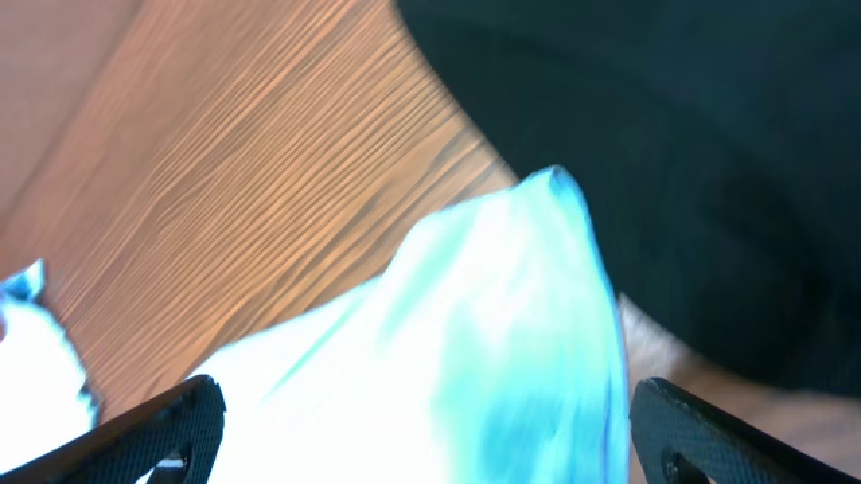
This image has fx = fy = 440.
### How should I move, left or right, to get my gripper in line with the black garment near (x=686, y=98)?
right

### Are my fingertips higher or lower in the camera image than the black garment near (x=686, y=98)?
lower

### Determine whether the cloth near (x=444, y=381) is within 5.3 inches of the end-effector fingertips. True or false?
true

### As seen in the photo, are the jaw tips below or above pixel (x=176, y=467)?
above

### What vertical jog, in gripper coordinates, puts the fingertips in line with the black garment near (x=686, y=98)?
5.6 centimetres up

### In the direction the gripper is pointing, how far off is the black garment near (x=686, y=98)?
about 5.9 centimetres

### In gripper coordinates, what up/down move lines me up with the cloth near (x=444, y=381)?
4.7 centimetres down

